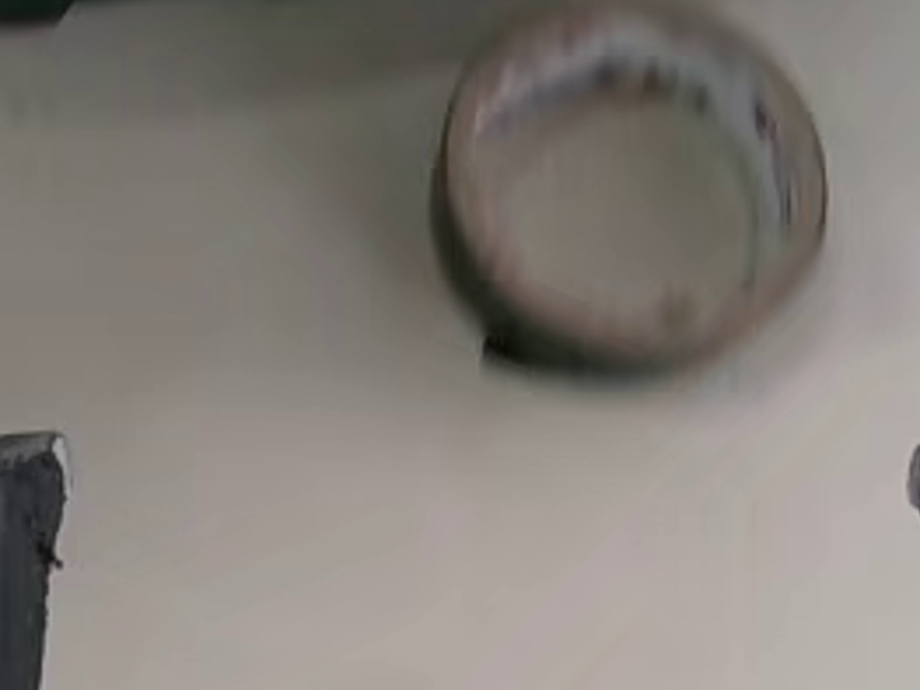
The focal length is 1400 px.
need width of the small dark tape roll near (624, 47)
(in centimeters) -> Best guess: 5.4 cm.
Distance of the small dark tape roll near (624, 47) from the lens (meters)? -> Looks like 0.187 m.
